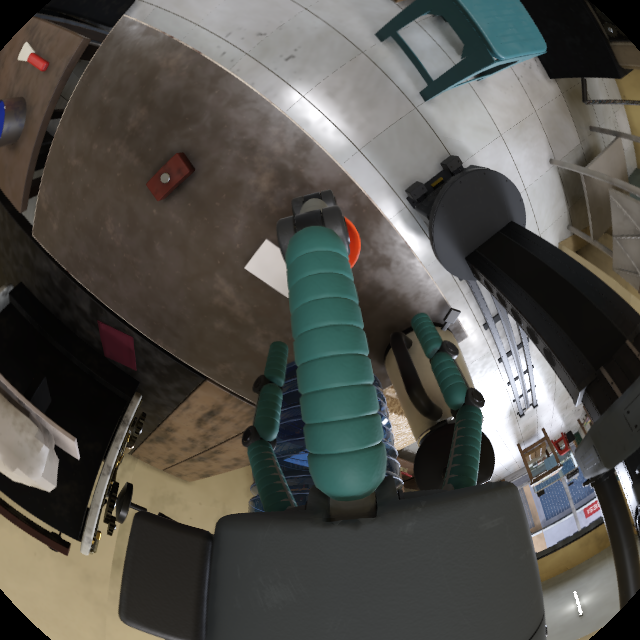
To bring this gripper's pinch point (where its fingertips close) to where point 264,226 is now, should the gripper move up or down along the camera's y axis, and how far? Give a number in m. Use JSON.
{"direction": "up", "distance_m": 0.120}

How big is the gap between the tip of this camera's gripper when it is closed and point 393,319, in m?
0.293

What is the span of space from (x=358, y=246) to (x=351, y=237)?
0.030 meters

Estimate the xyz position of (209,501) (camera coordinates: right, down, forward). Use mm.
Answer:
(-688, 1130, 1177)

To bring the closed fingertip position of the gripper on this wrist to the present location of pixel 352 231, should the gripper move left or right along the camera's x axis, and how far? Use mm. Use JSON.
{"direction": "right", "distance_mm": 23}

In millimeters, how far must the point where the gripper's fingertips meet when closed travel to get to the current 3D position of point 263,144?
248

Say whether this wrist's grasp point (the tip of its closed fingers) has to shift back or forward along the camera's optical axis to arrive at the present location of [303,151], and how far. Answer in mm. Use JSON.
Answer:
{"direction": "forward", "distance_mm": 99}

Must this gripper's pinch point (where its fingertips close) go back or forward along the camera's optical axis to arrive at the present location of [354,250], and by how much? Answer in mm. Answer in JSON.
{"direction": "forward", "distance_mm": 112}

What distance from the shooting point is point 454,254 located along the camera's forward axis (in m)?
0.791

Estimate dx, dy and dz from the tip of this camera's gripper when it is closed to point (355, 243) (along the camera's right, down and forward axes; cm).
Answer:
(2.6, -7.6, 10.7)

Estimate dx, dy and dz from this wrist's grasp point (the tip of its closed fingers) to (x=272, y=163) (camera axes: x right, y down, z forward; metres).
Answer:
(-0.077, -0.192, 0.107)

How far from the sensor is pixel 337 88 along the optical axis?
635 millimetres

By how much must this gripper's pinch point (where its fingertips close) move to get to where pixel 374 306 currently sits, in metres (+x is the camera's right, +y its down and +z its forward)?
(0.078, -0.010, 0.249)

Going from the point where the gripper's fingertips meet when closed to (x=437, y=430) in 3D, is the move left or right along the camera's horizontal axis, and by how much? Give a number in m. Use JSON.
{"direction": "right", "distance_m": 0.150}

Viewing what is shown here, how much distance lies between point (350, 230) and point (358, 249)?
33 millimetres

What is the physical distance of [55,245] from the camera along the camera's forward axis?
11.95 inches

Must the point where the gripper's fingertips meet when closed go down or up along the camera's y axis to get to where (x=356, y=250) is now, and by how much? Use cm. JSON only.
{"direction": "up", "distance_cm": 6.7}

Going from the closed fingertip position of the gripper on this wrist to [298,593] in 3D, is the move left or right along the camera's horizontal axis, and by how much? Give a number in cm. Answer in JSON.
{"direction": "left", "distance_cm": 1.8}

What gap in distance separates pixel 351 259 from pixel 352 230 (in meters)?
0.035

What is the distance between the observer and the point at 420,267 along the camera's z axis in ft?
1.245
